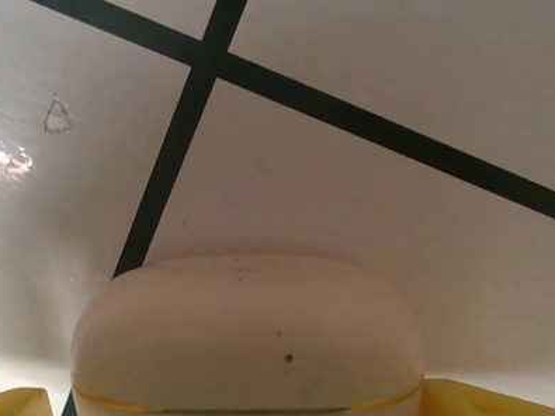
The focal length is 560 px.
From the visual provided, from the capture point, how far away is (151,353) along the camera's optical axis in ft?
0.249

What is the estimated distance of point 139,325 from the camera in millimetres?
77

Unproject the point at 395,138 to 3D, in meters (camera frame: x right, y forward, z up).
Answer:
(0.017, 0.085, 0.010)

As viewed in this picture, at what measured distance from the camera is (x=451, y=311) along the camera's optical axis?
3.88 inches

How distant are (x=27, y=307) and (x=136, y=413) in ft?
0.108

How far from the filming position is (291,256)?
3.56 inches

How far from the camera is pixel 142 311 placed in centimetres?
7.8

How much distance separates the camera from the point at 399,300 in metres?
0.092

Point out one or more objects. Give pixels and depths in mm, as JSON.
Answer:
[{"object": "rounded cream plastic charging case", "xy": [247, 343], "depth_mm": 76}]

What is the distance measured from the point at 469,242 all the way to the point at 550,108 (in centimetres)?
2.3

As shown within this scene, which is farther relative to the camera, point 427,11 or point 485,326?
point 485,326

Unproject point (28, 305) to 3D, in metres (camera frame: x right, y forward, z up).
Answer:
(-0.045, 0.095, -0.018)

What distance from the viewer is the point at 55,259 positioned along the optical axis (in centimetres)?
9.2

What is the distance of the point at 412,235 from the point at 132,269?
0.047m

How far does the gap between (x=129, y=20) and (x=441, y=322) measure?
0.071 metres

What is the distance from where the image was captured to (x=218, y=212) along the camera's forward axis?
8.9cm
